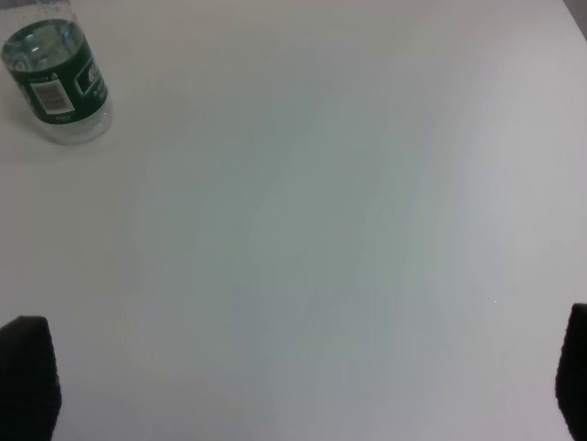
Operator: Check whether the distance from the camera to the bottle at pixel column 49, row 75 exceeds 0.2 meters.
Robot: Yes
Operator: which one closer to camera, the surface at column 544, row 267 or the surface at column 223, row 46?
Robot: The surface at column 544, row 267
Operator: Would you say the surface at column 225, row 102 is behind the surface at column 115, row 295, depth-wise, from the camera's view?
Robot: Yes
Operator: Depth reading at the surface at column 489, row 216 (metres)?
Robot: Approx. 0.38 meters
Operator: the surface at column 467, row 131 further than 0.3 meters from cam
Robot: Yes
